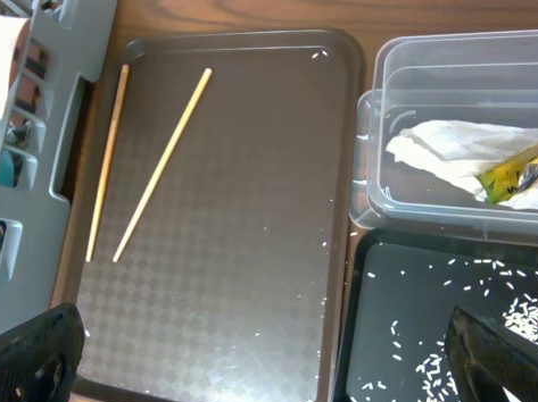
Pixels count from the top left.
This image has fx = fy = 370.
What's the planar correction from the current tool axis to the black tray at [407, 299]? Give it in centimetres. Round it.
13 cm right, then 14 cm down
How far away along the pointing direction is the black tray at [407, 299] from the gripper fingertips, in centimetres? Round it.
roughly 19 cm
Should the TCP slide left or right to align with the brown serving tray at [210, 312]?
left
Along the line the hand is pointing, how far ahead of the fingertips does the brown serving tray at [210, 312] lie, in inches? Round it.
roughly 9 in
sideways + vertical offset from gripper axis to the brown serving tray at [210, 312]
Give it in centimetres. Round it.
5 cm left, then 18 cm down
